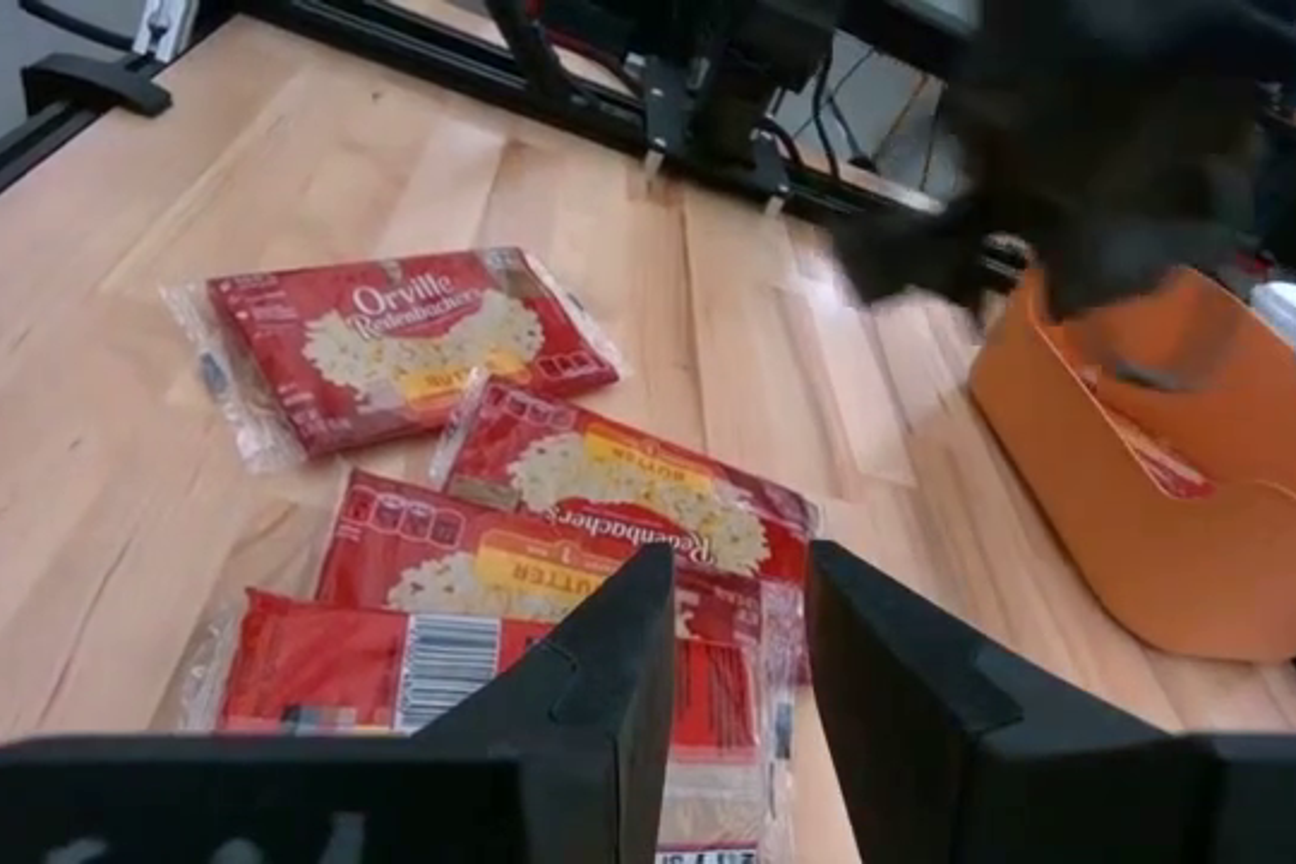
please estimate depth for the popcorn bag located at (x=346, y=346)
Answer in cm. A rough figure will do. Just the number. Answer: 33
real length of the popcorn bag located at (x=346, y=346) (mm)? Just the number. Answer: 182
